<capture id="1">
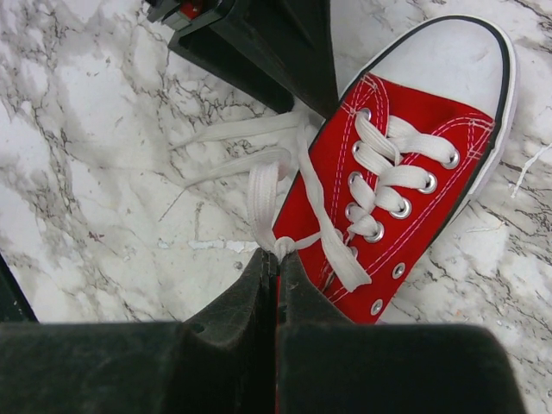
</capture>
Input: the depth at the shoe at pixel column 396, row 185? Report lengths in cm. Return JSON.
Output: {"answer_cm": 16.4}
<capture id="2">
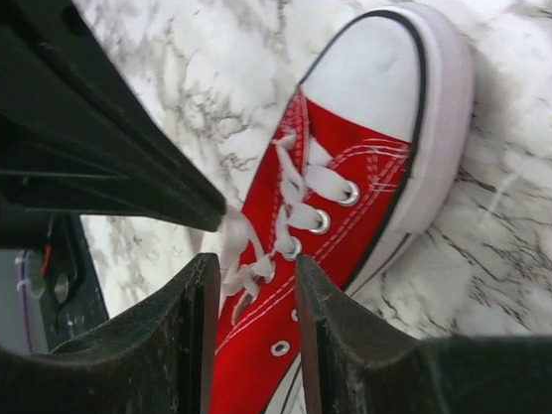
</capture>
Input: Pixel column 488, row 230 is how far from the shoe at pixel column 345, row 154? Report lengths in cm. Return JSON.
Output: {"answer_cm": 6.6}
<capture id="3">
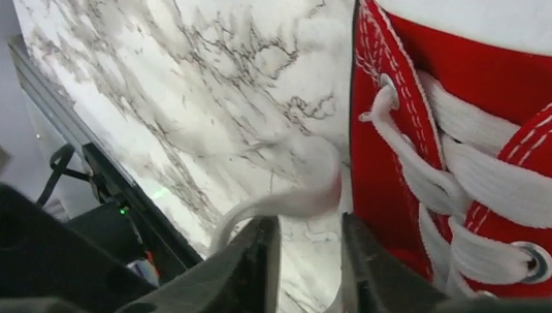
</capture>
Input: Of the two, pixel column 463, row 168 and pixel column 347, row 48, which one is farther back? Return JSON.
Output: {"answer": "pixel column 347, row 48"}
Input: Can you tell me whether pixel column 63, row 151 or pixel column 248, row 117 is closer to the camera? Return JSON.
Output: {"answer": "pixel column 248, row 117"}
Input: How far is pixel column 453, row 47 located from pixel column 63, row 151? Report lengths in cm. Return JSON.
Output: {"answer_cm": 41.6}
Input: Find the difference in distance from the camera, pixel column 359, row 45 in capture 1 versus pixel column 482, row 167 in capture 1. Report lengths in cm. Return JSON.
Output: {"answer_cm": 6.6}
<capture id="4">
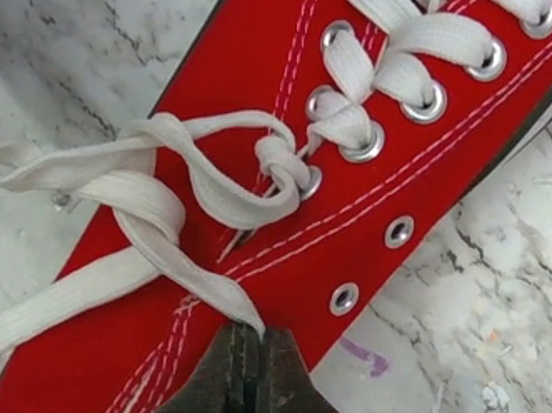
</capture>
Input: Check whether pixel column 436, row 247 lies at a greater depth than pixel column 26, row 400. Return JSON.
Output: {"answer": true}
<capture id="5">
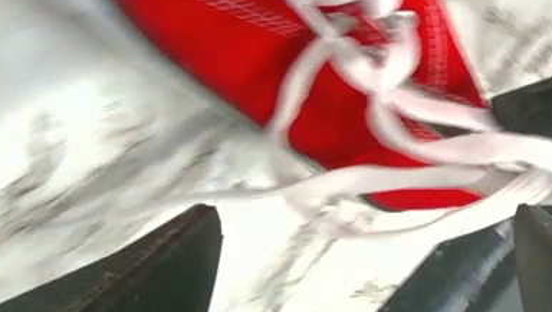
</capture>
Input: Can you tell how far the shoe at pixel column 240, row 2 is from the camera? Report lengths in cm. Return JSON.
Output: {"answer_cm": 17.3}
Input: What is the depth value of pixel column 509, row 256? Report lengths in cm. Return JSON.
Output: {"answer_cm": 45.3}
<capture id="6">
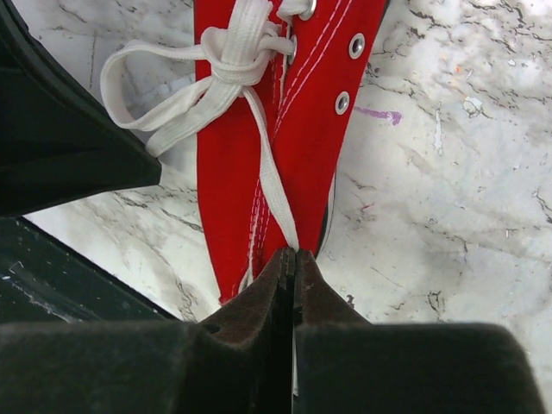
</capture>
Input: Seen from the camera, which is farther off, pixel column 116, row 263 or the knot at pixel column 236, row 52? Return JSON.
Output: {"answer": "pixel column 116, row 263"}
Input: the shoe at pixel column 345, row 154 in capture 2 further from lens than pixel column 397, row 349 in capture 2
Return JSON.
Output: {"answer": true}
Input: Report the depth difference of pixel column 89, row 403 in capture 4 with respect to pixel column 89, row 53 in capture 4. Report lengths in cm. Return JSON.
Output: {"answer_cm": -6.1}
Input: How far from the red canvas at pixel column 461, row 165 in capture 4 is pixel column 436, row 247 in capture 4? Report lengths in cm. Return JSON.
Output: {"answer_cm": 4.6}
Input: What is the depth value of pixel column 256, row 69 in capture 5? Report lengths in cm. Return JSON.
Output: {"answer_cm": 18.7}
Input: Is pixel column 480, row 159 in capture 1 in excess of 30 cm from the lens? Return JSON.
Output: {"answer": false}
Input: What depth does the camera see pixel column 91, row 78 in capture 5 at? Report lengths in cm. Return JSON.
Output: {"answer_cm": 19.0}
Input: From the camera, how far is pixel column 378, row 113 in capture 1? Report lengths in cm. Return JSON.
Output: {"answer_cm": 18.3}
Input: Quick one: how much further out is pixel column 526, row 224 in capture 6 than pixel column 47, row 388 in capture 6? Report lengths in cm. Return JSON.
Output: {"answer_cm": 13.0}
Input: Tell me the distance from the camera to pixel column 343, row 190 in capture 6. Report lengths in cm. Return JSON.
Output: {"answer_cm": 18.9}
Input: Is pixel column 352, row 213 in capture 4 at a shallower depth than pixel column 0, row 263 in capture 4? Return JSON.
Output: {"answer": true}
